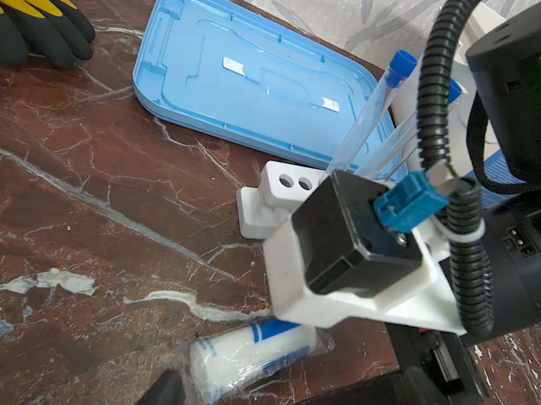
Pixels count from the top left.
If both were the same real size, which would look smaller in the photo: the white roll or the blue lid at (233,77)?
The blue lid
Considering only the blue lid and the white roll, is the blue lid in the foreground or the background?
The background
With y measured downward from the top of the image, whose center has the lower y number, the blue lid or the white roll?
The blue lid
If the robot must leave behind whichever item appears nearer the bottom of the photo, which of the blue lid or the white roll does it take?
The blue lid
